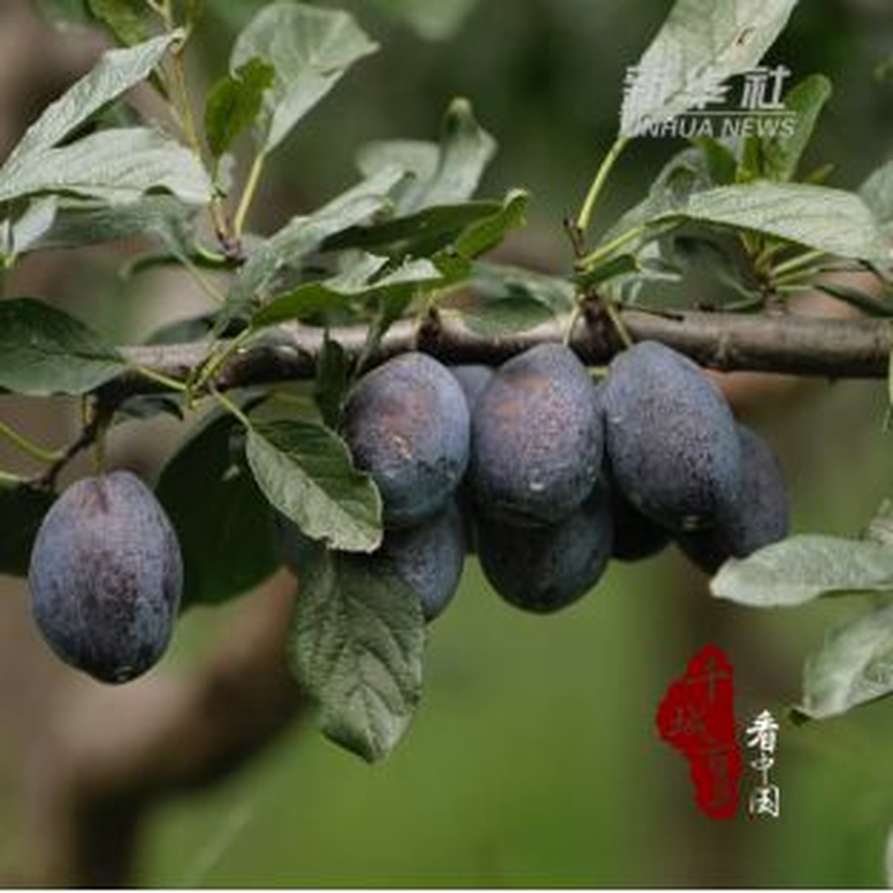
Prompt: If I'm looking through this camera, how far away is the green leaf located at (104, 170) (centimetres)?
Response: I'd say 83.5 cm.

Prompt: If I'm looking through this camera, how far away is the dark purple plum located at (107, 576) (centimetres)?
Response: I'd say 86.2 cm.

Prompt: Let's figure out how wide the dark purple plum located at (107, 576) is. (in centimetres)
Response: My estimate is 3.5 cm.

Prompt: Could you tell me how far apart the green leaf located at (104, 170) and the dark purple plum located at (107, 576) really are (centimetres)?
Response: Around 9.6 cm.

